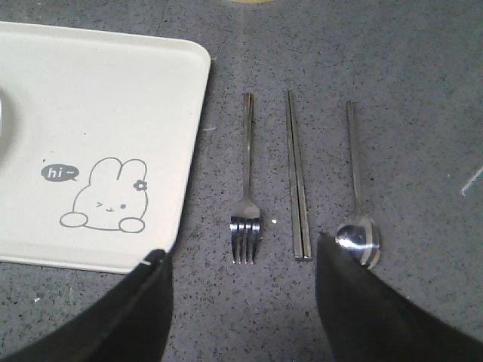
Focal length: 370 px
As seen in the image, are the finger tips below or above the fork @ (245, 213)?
below
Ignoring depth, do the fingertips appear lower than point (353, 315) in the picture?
no
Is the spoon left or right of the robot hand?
right
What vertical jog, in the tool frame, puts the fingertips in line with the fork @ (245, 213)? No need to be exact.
down 3 inches
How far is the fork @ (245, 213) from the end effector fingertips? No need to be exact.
~8 inches
